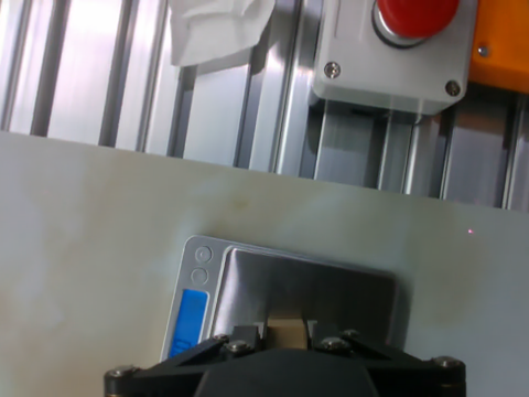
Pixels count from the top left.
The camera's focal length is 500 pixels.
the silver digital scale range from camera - 278 mm
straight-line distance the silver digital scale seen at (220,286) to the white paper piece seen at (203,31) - 144 mm
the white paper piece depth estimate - 284 mm
